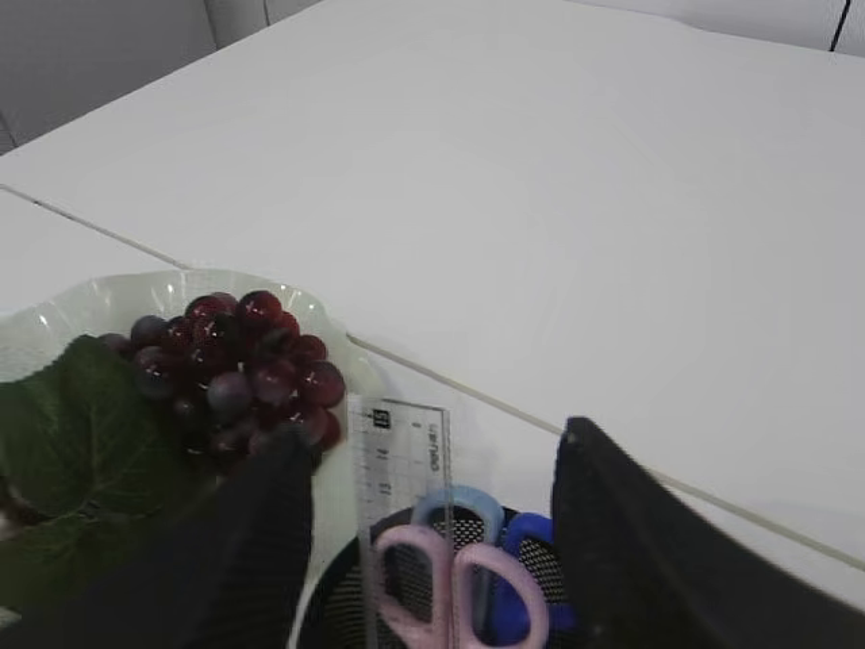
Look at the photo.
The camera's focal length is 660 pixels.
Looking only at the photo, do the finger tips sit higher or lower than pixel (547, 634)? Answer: higher
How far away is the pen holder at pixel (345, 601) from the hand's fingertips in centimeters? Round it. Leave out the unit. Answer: 9
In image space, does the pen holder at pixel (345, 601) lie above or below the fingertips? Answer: below
